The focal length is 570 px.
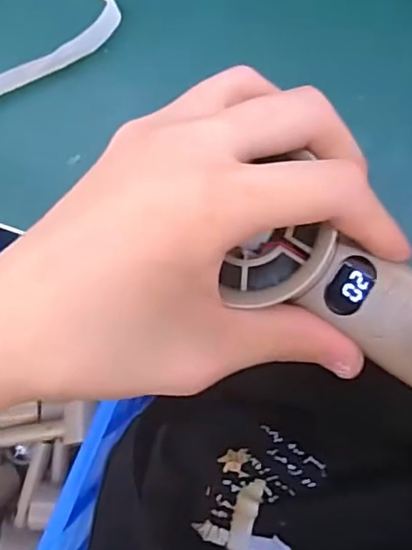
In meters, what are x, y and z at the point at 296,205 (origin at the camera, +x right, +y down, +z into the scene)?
(0.025, -0.020, 0.157)

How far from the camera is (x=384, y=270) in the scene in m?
0.190

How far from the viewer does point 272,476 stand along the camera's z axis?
0.325 m

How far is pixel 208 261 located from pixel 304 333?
0.050 meters

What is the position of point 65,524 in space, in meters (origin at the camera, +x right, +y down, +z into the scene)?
(-0.143, 0.250, 0.621)

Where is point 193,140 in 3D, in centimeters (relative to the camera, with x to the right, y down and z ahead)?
(-0.4, -4.0, 16.4)

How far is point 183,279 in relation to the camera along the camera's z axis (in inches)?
6.30

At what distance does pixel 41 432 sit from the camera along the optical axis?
0.831 m

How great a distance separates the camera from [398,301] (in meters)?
0.187

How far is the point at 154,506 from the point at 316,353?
8.58 inches

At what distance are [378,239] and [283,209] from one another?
0.038 metres

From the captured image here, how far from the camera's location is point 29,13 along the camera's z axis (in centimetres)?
25.7

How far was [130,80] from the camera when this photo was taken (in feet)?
0.877

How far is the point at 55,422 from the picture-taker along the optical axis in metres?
0.835

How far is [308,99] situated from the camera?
0.557 feet
